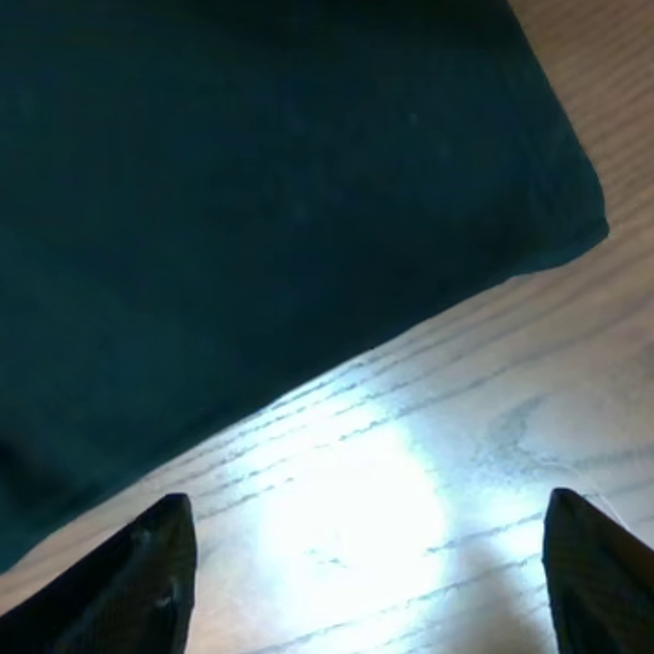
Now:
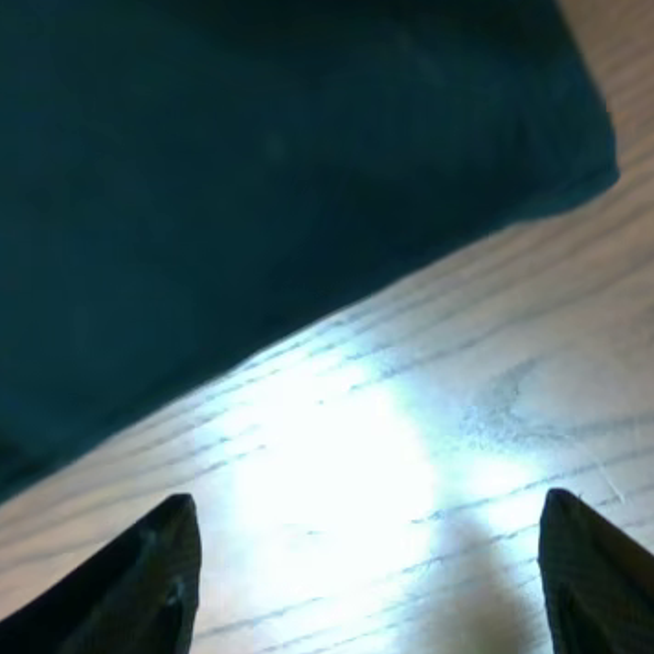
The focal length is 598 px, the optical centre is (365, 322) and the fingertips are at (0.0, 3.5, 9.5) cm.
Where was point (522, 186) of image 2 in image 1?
[522, 241]
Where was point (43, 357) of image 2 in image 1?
[91, 398]
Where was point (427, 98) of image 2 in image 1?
[434, 166]
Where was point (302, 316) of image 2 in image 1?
[325, 360]
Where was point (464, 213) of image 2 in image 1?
[470, 266]
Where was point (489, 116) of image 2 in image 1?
[490, 180]
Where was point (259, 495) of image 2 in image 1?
[287, 524]
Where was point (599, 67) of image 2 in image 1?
[587, 136]
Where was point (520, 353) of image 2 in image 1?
[526, 392]
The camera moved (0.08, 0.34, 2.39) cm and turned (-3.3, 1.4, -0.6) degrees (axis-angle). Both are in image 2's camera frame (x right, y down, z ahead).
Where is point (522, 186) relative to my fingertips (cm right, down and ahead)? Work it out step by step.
Match in image 1: (522, 241)
Lens distortion: small
With the camera's turn undone = (522, 241) rotated by (3.3, -1.4, 0.6) degrees = (509, 208)
Disparity in y = 208 - 186 = 22 px
Pixels from centre = 208 - 322 = -114 px
Depth = (focal length × move down - pixels from centre × move ahead) / disparity = (598 × 0.34 - (-114) × 2.39) / 22 = (203.32 - (-272.46)) / 22 = 475.78 / 22 = 21.6 cm
Right of the camera = (x - centre x) × depth / focal length = (522 - 365) × 21.6 / 598 = 5.7 cm
Down from the camera = (y - centre y) × depth / focal length = (186 - 322) × 21.6 / 598 = -4.9 cm
Offset = (right, down, depth) - fingertips = (5.7, -4.9, 21.6) - (0.0, 3.5, 9.5) = (5.7, -8.4, 12.1) cm
Would the fingertips close on that exact spot? no
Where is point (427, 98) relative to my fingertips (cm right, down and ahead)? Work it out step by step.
Match in image 1: (434, 166)
Lens distortion: small
With the camera's turn undone = (434, 166) rotated by (3.3, -1.4, 0.6) degrees = (422, 130)
Disparity in y = 130 - 98 = 32 px
Pixels from centre = 130 - 322 = -192 px
Depth = (focal length × move down - pixels from centre × move ahead) / disparity = (598 × 0.34 - (-192) × 2.39) / 32 = (203.32 - (-458.88)) / 32 = 662.2 / 32 = 20.7 cm
Right of the camera = (x - centre x) × depth / focal length = (427 - 365) × 20.7 / 598 = 2.1 cm
Down from the camera = (y - centre y) × depth / focal length = (98 - 322) × 20.7 / 598 = -7.8 cm
Offset = (right, down, depth) - fingertips = (2.1, -7.8, 20.7) - (0.0, 3.5, 9.5) = (2.1, -11.3, 11.2) cm
Would the fingertips close on that exact spot? no
